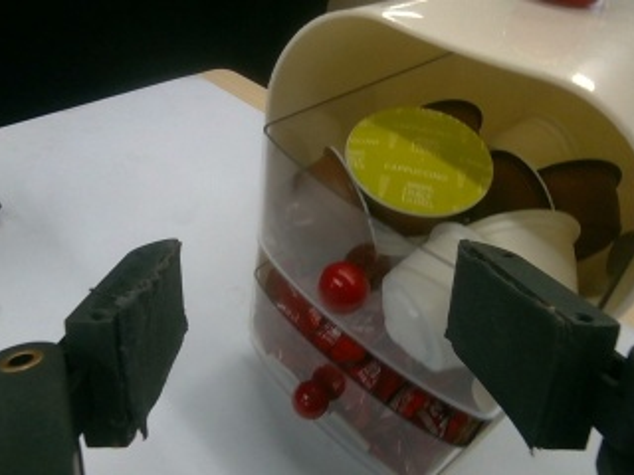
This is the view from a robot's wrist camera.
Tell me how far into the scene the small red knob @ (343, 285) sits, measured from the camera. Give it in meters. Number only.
0.143
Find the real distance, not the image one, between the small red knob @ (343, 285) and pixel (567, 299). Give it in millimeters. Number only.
75
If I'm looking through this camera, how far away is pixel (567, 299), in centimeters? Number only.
7.5
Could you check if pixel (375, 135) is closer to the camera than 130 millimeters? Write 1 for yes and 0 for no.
0
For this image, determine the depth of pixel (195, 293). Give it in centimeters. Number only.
30.5
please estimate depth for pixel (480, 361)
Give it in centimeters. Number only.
8.9
